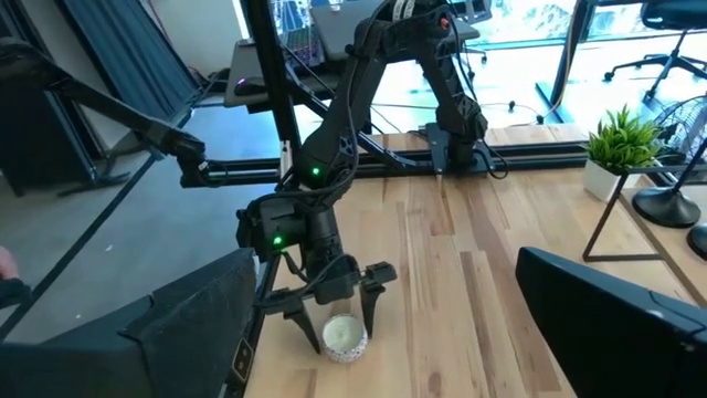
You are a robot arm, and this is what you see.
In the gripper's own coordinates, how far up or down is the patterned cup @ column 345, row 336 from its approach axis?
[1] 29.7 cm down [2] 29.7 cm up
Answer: [1] 29.7 cm down
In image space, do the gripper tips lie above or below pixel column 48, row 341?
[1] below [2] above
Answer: [2] above
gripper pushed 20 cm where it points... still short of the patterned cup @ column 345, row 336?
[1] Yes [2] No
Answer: [1] Yes
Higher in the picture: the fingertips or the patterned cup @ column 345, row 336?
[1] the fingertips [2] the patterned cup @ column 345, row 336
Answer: [1] the fingertips
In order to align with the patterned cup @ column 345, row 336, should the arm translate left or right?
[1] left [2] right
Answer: [1] left
